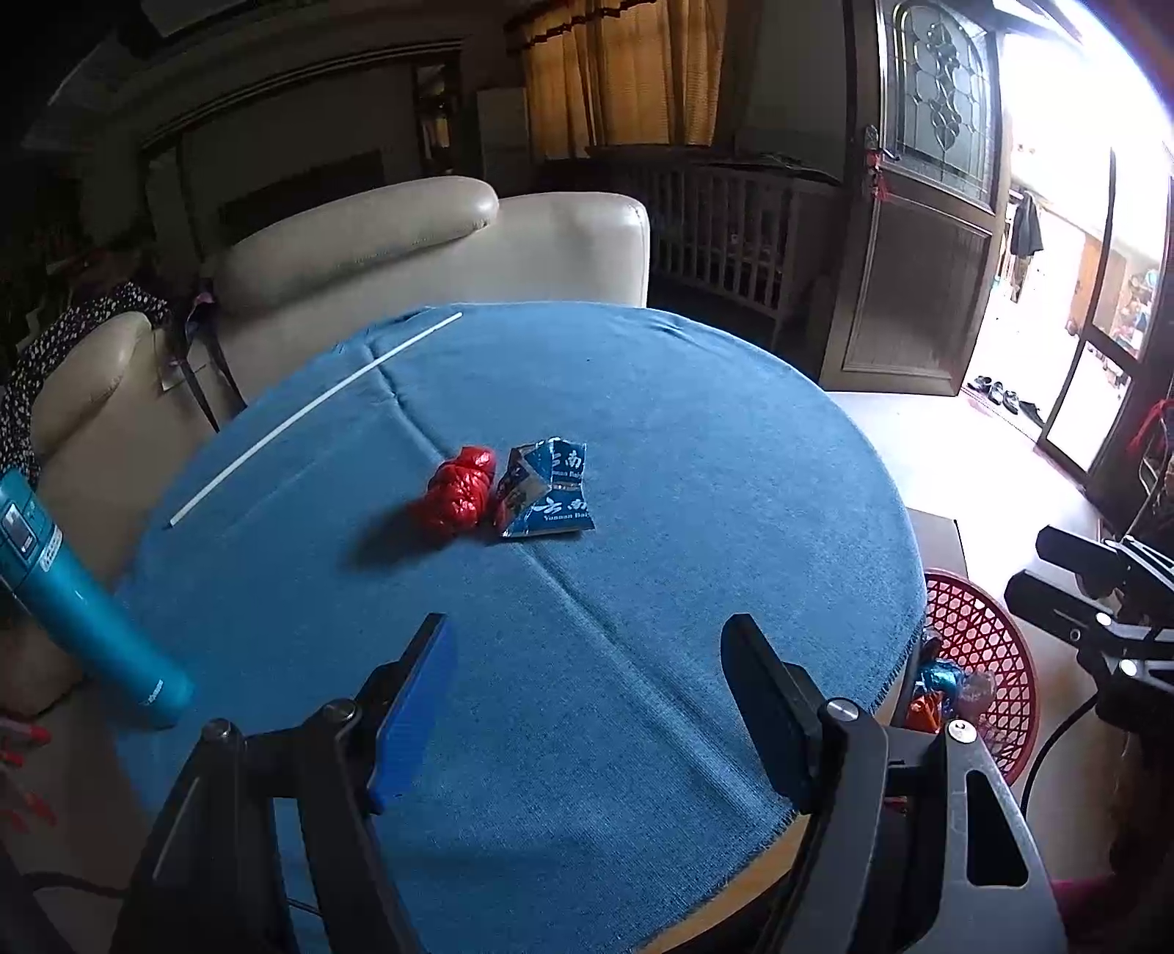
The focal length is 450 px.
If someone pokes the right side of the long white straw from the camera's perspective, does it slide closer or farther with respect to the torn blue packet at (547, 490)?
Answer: farther
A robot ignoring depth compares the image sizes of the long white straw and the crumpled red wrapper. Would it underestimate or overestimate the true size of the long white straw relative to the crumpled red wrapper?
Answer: underestimate
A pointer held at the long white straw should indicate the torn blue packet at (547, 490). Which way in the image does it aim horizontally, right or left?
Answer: right
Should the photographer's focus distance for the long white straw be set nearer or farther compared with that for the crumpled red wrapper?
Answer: farther
